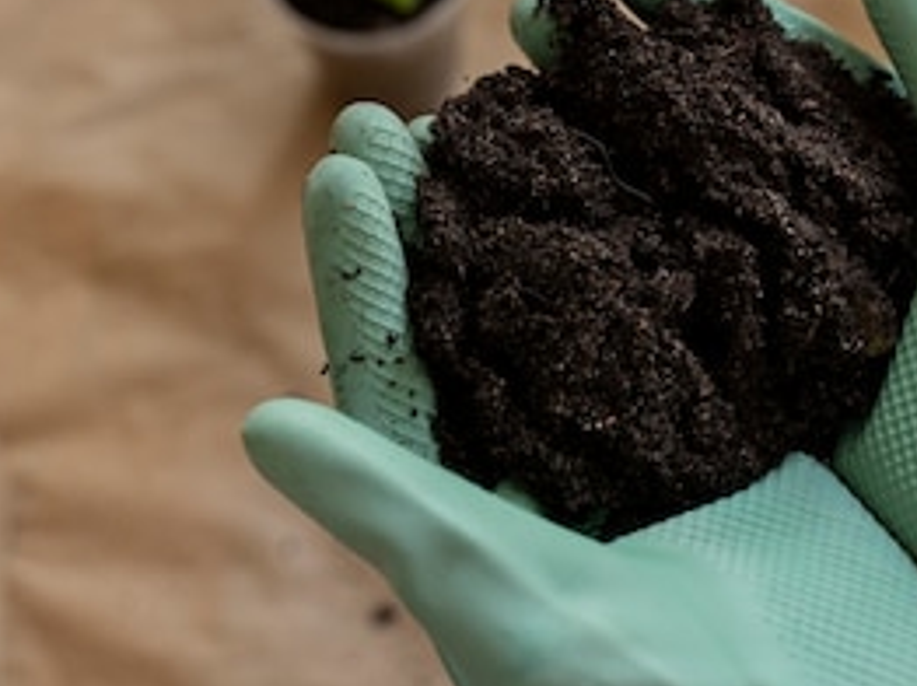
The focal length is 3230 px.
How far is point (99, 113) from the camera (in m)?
1.121
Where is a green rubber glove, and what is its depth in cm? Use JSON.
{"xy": [652, 628], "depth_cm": 78.1}
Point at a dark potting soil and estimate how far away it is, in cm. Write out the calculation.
Position in the image: (663, 257)
Edge pixels: (481, 481), (831, 54)
Size in the image = √((831 − 481)² + (481 − 54)²) = 552 px
Actual size ≈ 14.2 cm
Depth = focal length × actual size ÷ size in the image = 3230 × 14.2 ÷ 552 = 83.1 cm
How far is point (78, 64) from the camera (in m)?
1.130
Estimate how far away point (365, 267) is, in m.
0.825
